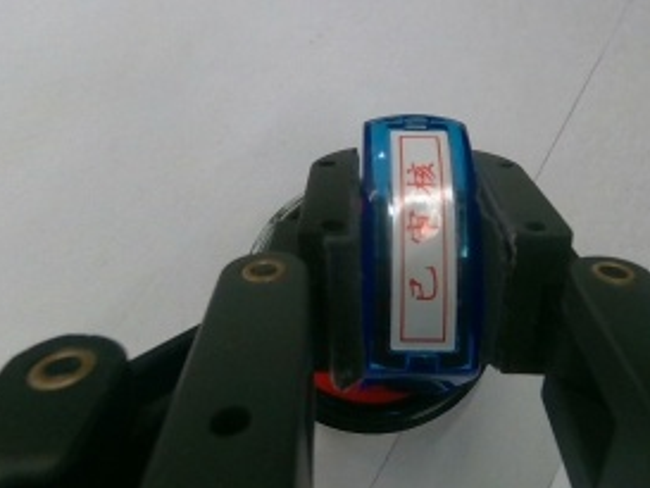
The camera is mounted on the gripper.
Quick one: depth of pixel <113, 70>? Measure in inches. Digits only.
6.8

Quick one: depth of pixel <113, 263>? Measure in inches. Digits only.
6.0

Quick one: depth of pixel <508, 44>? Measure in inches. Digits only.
6.9

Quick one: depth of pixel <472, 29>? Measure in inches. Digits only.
7.0

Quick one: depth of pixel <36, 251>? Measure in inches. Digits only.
6.0

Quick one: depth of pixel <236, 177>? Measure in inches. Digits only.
6.3

